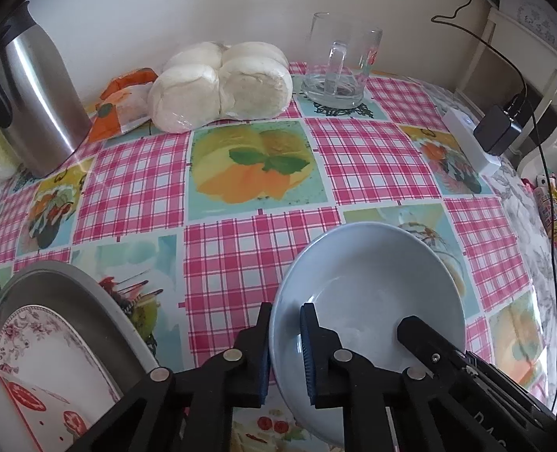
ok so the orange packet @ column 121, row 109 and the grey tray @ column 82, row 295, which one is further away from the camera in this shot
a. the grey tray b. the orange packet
b. the orange packet
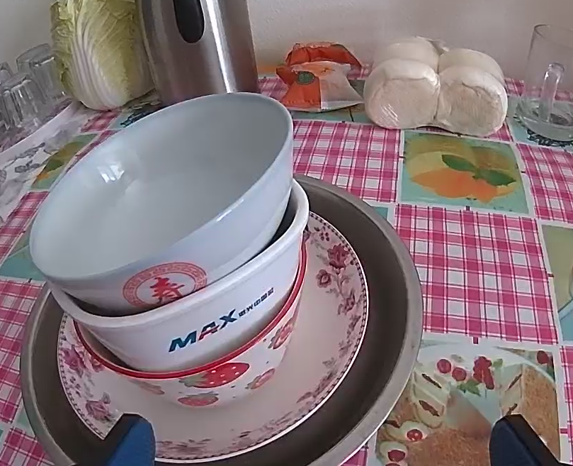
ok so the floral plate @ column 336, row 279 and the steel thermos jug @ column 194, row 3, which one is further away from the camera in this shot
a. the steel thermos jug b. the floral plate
a. the steel thermos jug
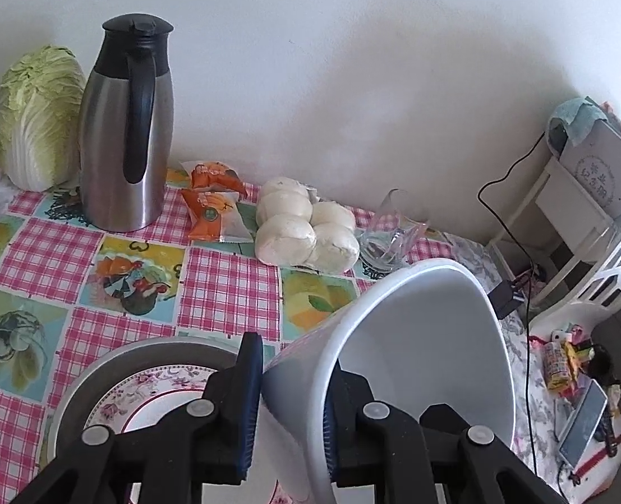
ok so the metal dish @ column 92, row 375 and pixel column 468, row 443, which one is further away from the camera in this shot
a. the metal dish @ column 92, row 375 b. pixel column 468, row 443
a. the metal dish @ column 92, row 375
